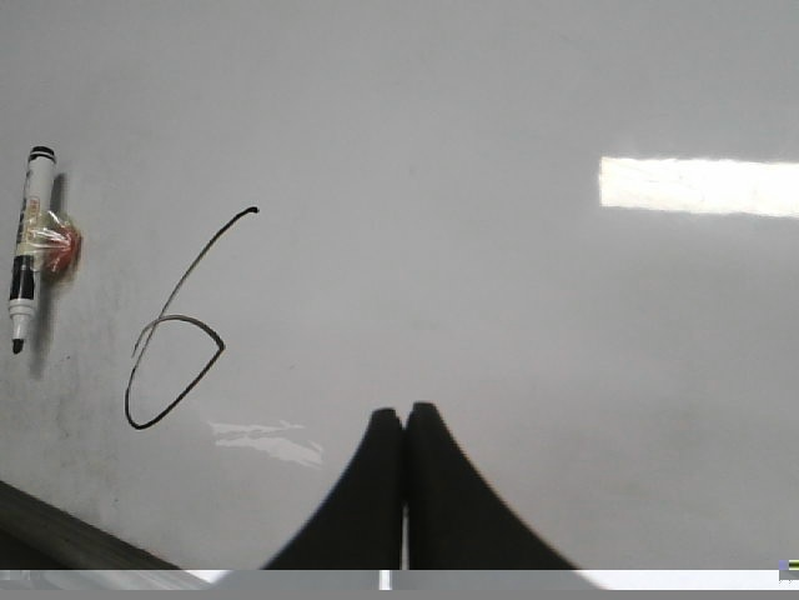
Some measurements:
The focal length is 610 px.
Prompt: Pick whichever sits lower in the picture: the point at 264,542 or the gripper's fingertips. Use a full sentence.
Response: In the picture, the point at 264,542 appears lower than the gripper's fingertips.

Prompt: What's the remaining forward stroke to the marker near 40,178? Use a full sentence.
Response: The forward offset of the marker near 40,178 from the gripper's fingertips along the approach axis is 29.3 cm.

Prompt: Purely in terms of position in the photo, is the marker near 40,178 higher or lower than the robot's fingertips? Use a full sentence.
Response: The marker near 40,178 is higher in the photo.

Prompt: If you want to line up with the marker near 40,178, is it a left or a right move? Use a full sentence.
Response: In this image, the marker near 40,178 sits on the gripper's left.

